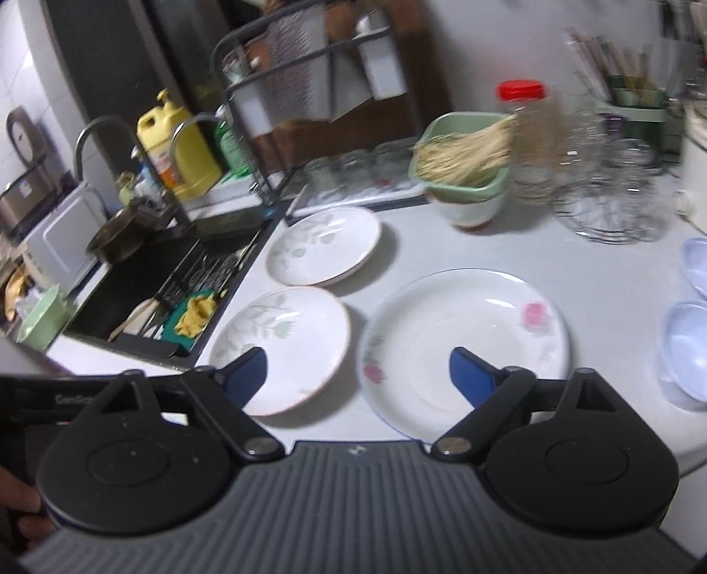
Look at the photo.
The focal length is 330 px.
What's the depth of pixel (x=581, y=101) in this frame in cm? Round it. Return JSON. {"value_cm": 40}
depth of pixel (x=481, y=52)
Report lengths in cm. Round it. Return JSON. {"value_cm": 47}
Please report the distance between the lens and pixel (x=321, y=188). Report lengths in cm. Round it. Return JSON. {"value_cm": 64}
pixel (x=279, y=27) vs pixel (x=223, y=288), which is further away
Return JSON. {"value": "pixel (x=223, y=288)"}
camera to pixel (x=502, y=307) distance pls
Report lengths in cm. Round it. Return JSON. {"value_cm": 33}
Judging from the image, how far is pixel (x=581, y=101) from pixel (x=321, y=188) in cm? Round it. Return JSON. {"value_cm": 52}
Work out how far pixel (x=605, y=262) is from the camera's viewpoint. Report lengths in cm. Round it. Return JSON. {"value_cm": 34}
